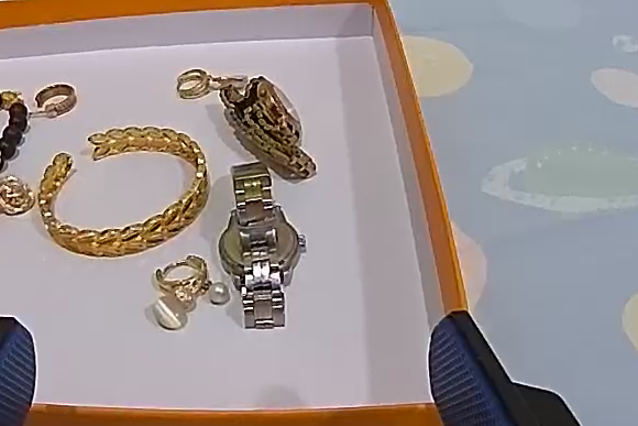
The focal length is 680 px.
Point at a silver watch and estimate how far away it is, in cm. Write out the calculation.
Position in the image: (261, 249)
Edges: (220, 239), (300, 253)
Size in the image = √((300 - 220)² + (253 - 239)²) = 81 px
Actual size ≈ 2.5 cm
Distance from the camera = focal length · actual size / size in the image = 680 · 2.5 / 81 = 21.0 cm
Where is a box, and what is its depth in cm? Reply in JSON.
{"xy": [322, 413], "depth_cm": 13.5}
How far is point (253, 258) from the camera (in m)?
0.195
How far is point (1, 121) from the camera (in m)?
0.279
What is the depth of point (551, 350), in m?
0.167
